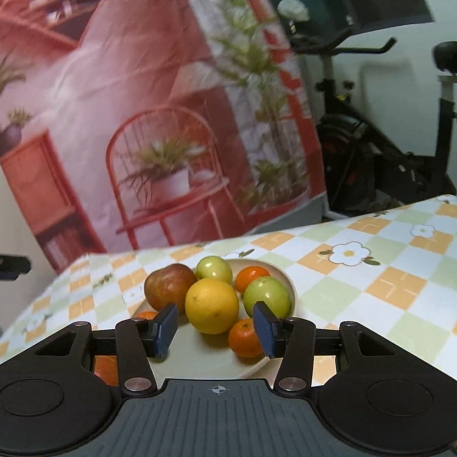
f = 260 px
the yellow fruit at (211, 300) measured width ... 5 centimetres.
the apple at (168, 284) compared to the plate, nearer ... The plate.
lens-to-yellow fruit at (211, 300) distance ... 24 centimetres.
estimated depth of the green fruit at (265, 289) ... 24 centimetres.
